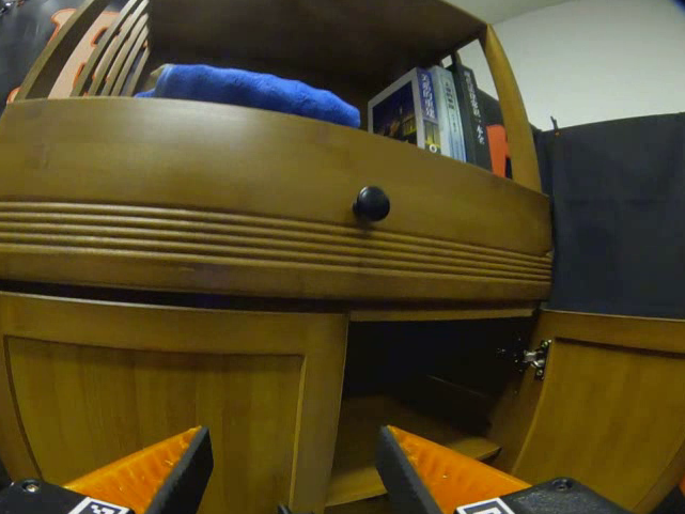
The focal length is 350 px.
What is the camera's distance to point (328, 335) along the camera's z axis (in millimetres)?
232

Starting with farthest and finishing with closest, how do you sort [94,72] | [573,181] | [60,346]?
[573,181] > [94,72] > [60,346]

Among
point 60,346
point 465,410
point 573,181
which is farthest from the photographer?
point 573,181

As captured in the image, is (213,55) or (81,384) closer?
(81,384)

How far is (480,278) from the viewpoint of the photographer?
0.282 meters

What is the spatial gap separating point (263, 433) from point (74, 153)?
0.253 m

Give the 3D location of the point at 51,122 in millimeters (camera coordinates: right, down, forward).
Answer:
(-179, -104, 142)

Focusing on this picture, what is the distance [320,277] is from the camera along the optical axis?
21.8cm

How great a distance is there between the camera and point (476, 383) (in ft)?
1.451

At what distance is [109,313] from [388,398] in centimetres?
53.2

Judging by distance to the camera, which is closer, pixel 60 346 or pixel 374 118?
pixel 60 346

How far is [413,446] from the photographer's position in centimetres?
12.4

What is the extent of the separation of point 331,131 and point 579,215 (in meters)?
1.060

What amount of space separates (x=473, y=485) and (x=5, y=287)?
26.9 cm

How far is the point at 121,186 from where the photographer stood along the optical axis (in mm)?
165

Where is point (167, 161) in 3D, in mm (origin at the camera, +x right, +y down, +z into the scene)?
(-103, -67, 179)

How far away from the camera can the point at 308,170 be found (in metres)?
0.220

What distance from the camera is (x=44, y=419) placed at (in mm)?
136

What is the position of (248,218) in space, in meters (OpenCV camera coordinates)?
(-0.056, -0.027, 0.199)

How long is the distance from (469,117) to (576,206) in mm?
764

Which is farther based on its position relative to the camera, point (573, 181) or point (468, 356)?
point (573, 181)

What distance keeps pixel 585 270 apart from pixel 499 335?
69.7 centimetres

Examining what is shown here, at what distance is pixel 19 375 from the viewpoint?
5.19 inches
